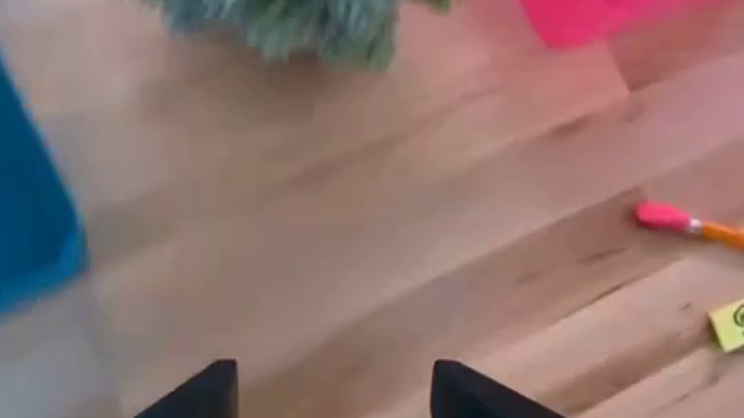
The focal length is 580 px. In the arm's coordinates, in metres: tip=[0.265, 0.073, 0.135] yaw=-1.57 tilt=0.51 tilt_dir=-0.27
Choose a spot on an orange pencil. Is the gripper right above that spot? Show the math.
Orange pencil: at (657, 214)
Spot straight below the gripper: (266, 381)
Error right in the picture: about 0.195 m
Error up in the picture: about 0.080 m
Picture right, in the arm's axes = (cos(yaw), sin(yaw)) = (cos(-1.57), sin(-1.57)) = (0.001, -1.000)
Picture up, in the arm's axes = (-sin(yaw), cos(yaw)) = (1.000, 0.001)
Move = error right * picture right + error up * picture up = 0.195 * (0.001, -1.000) + 0.080 * (1.000, 0.001) = (0.080, -0.195) m
Target = tip + move = (0.265, 0.073) + (0.080, -0.195) = (0.345, -0.122) m
Length of the move = sqrt(0.080^2 + (-0.195)^2) = 0.211 m
Lined up (within 0.02 m)? 0.211 >= 0.02, so no
